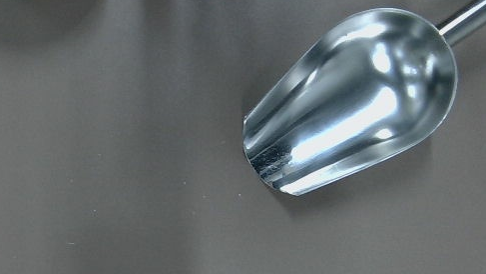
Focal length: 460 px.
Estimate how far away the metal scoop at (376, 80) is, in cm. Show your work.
Actual size: about 10.1 cm
Opposite edges: (345, 19), (410, 148)
Size in the image = sqrt((410 - 345)^2 + (148 - 19)^2) = 144 px
Depth = focal length * actual size / size in the image = 460 * 10.1 / 144 = 32.3 cm
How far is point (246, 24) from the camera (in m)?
0.365
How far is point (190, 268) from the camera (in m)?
0.361
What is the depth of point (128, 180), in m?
0.368
